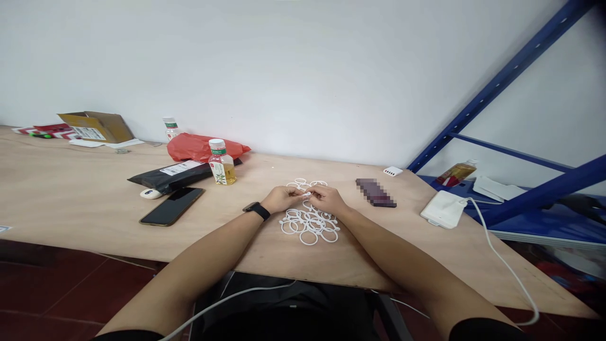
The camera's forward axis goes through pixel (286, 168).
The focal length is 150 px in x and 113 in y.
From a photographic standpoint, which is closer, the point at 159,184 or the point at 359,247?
the point at 359,247

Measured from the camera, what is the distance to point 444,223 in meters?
0.422

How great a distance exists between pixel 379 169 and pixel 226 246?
0.740m

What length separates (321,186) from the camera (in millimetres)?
394

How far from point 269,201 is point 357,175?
0.468 m

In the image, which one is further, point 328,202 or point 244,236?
point 328,202

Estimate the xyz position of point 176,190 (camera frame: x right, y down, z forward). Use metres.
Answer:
(-0.342, 0.089, 0.456)

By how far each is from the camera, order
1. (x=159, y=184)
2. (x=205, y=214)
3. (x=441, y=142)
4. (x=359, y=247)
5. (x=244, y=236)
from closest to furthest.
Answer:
(x=244, y=236), (x=359, y=247), (x=205, y=214), (x=159, y=184), (x=441, y=142)

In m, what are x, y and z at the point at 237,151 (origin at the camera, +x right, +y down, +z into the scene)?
(-0.210, -0.097, 0.620)

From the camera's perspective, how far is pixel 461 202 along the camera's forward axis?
1.404 ft

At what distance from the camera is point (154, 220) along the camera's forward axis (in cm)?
36.0

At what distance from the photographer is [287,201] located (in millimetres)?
374

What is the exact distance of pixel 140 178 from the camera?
45.1 cm

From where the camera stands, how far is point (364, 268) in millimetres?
304

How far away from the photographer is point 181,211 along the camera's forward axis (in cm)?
38.7

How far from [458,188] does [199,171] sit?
119.8cm

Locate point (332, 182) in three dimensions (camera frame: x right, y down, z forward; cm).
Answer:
(18.8, 7.3, 60.4)

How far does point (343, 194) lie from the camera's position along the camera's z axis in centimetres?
55.0

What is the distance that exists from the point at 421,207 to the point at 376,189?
153mm

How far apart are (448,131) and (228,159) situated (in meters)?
0.898

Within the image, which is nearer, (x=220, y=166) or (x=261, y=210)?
(x=261, y=210)

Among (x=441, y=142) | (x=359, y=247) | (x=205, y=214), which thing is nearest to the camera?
(x=359, y=247)

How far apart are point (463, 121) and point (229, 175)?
3.092 ft
